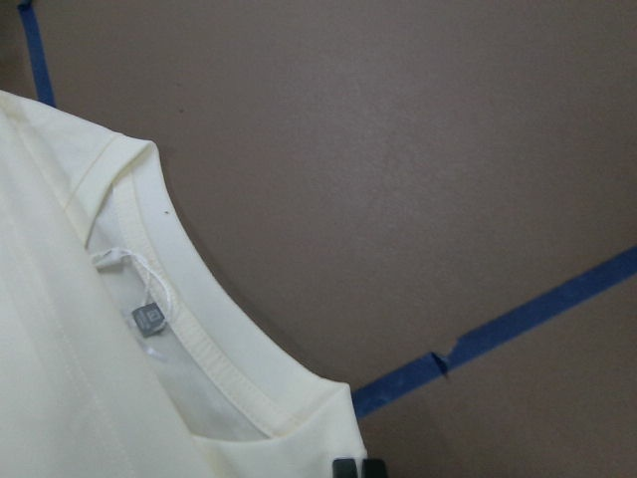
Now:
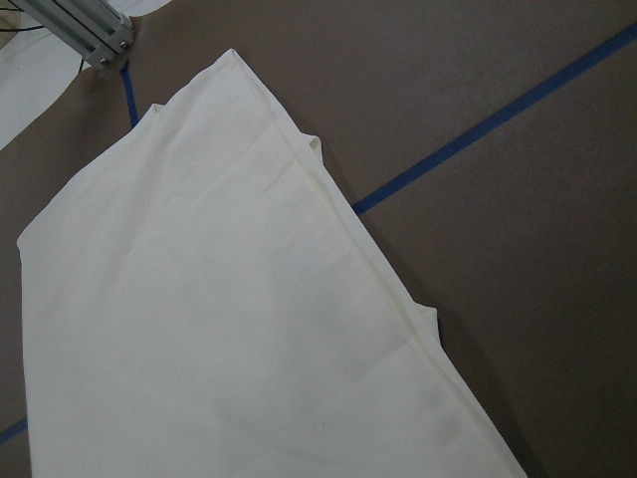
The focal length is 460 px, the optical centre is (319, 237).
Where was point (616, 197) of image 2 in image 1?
out of view
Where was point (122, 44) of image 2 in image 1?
out of view
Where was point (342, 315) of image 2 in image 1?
out of view
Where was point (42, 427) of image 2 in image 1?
out of view
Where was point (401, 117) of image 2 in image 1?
[580, 166]
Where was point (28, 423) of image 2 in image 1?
out of view
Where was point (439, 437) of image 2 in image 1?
out of view
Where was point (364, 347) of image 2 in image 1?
out of view
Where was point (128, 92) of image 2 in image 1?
[32, 41]
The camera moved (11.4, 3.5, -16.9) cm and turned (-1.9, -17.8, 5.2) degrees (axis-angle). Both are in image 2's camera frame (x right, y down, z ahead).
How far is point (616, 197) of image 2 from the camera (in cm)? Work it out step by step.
In image 1: out of view, so can't triangulate
Estimated depth ~ 24.4 cm
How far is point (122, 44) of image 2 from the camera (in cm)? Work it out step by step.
In image 1: out of view, so can't triangulate
Estimated depth ~ 54.6 cm
